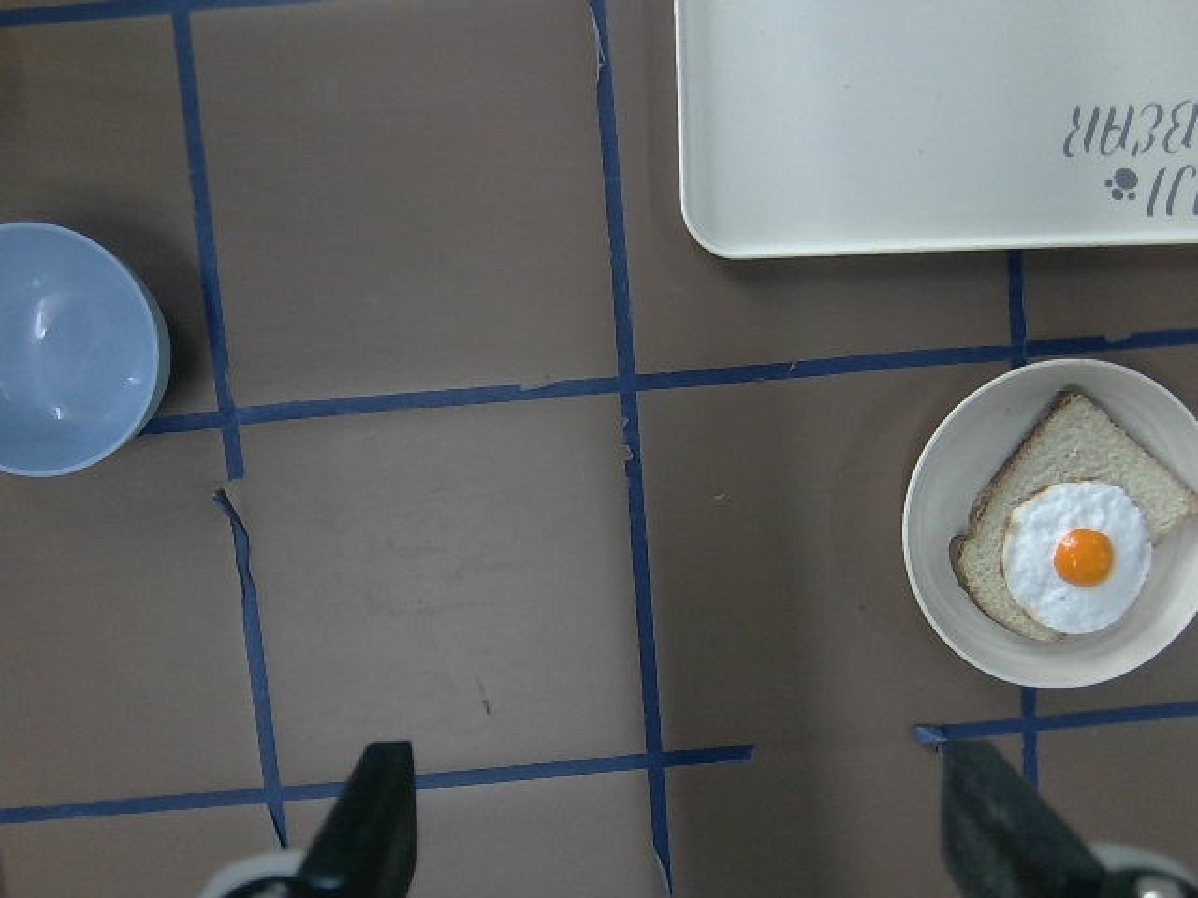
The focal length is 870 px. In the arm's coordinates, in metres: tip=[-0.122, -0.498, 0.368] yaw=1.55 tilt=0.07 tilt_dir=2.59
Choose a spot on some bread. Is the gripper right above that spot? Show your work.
Bread: at (1075, 444)
Going straight down, the gripper lands at: (607, 517)
Offset right in the picture ≈ 0.277 m
Offset up in the picture ≈ 0.041 m
Picture right, in the arm's axes = (cos(yaw), sin(yaw)) = (cos(1.55), sin(1.55)) = (0.021, 1.000)
Picture up, in the arm's axes = (-sin(yaw), cos(yaw)) = (-1.000, 0.021)
Move = offset right × picture right + offset up × picture up = 0.277 × (0.021, 1.000) + 0.041 × (-1.000, 0.021) = (-0.035, 0.278) m
New position = tip + move = (-0.122, -0.498) + (-0.035, 0.278) = (-0.157, -0.220) m
Distance to move = √((-0.035)² + 0.278²) = 0.280 m
Lined up (within 0.02 m)? 0.280 ≥ 0.02, so no
